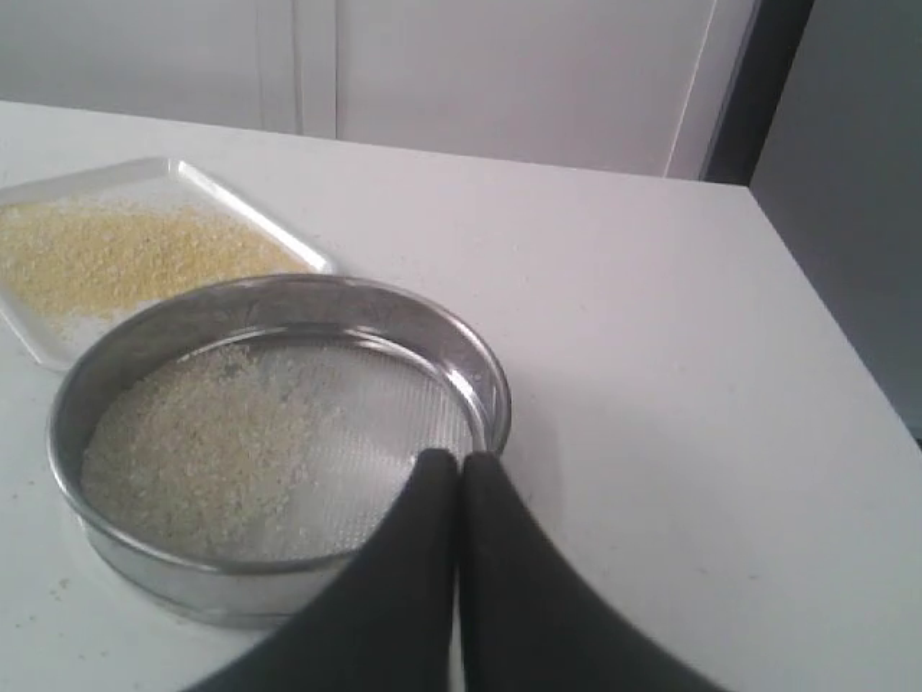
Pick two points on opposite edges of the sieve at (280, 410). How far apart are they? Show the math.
Real size ≈ 20.4 cm
Edge pixels: (98, 552), (424, 299)
Apparent size = √((424 − 98)² + (552 − 299)²) = 413 px
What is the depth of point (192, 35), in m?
0.952
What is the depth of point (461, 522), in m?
0.093
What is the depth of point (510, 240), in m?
0.586
